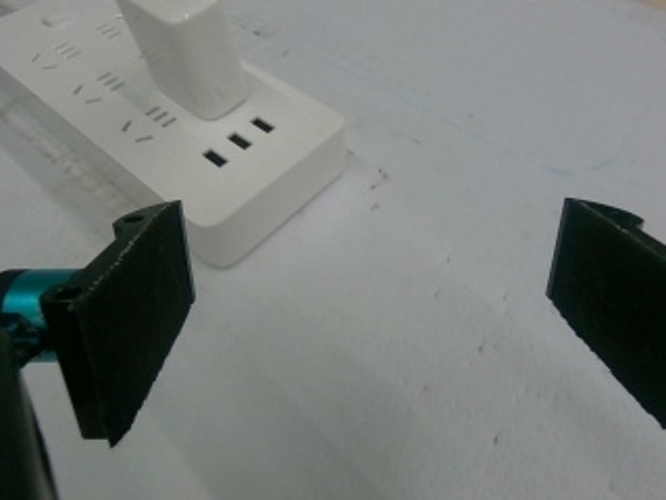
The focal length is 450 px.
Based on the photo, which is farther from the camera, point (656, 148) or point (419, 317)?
point (656, 148)

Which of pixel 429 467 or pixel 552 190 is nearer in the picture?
pixel 429 467

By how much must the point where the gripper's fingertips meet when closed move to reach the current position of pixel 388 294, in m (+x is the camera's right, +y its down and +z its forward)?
(0.014, 0.012, 0.076)

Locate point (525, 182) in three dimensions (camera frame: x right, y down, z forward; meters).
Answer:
(0.096, -0.034, 0.224)

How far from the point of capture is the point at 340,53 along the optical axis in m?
0.29

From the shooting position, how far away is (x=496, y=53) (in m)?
0.29

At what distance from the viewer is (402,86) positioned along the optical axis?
0.27 m

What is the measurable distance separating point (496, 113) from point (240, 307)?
0.583 ft

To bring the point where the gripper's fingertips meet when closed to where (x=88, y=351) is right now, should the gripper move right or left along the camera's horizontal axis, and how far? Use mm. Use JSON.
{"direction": "left", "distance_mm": 46}

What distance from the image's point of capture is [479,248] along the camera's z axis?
0.660 feet

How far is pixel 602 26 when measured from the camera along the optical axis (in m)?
0.31

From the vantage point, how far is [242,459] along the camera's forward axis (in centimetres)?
15.2

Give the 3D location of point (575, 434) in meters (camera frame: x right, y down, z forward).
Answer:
(0.084, 0.064, 0.156)

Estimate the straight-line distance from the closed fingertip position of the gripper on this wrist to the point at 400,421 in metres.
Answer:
0.07

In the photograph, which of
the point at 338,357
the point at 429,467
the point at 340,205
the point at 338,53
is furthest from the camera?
the point at 338,53

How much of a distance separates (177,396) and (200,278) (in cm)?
5.1

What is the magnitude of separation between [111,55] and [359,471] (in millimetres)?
235

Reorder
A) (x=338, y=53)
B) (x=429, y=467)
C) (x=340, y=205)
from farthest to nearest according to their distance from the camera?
(x=338, y=53) → (x=340, y=205) → (x=429, y=467)

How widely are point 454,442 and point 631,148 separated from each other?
7.29 inches

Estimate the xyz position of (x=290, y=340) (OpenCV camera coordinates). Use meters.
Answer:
(-0.017, 0.035, 0.177)

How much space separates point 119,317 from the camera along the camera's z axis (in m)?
0.08

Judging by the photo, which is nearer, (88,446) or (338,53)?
(88,446)

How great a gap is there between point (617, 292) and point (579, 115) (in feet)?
0.68

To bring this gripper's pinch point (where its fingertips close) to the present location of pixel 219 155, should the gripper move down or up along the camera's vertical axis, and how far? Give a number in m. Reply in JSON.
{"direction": "up", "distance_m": 0.047}

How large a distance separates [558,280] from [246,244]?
5.04 inches

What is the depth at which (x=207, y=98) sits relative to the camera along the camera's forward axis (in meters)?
0.20

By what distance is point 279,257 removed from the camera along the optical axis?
200 mm
